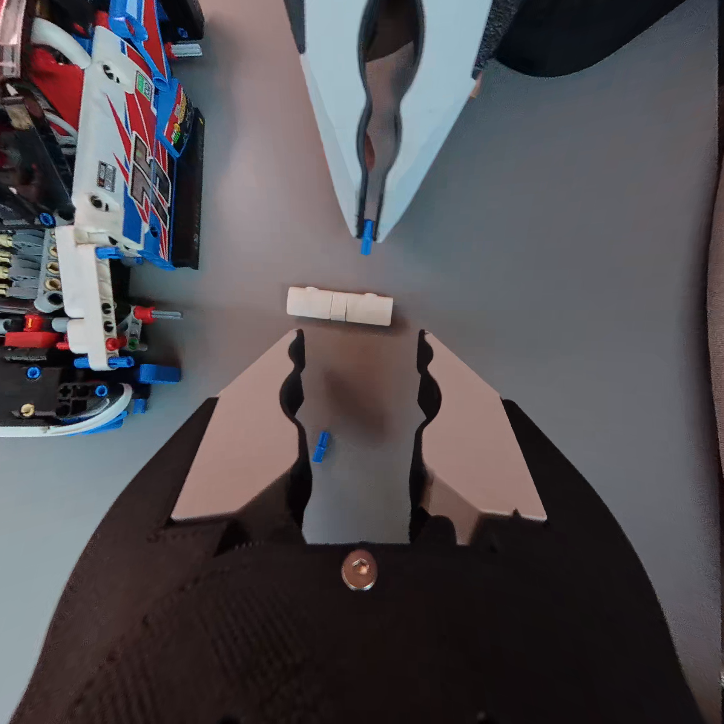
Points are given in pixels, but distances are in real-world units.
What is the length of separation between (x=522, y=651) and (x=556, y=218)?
195 millimetres

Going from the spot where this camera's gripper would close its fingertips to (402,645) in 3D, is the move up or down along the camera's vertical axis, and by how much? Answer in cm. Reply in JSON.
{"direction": "down", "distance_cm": 5.4}

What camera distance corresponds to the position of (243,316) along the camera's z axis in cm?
16.9

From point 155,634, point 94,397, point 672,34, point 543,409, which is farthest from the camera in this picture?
point 672,34

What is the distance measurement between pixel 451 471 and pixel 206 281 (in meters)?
0.166

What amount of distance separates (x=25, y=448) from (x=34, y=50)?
7.32 inches

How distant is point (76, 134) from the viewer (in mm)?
133

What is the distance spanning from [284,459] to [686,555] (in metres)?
0.200

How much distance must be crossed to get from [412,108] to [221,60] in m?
0.163

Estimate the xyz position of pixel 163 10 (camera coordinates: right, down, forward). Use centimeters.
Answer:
(-11.6, -20.5, 17.7)

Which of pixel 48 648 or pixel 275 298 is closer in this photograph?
pixel 48 648

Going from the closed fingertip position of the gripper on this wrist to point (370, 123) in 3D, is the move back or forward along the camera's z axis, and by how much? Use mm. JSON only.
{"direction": "forward", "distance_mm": 28}

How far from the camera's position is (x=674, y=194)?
0.168 metres

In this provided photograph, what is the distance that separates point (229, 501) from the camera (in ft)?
0.210

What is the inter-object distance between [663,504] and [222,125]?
317 millimetres

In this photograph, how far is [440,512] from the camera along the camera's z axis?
0.231ft

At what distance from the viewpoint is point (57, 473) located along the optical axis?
6.38 inches

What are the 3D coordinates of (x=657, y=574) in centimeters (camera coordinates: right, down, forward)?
(14.0, 10.1, 14.5)

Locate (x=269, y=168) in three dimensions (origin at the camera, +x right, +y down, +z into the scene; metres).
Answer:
(-0.055, -0.114, 0.180)

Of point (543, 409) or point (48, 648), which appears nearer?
point (48, 648)

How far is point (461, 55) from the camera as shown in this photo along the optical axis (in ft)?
0.338

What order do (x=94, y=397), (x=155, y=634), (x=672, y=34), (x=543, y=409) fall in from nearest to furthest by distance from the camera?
(x=155, y=634)
(x=94, y=397)
(x=543, y=409)
(x=672, y=34)

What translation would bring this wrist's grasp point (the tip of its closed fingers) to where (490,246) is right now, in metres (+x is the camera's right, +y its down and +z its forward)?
(0.071, -0.050, 0.016)

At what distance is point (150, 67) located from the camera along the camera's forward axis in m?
0.150

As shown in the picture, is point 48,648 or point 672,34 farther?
point 672,34

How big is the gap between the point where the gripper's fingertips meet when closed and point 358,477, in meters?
0.074

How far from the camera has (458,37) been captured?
101 millimetres
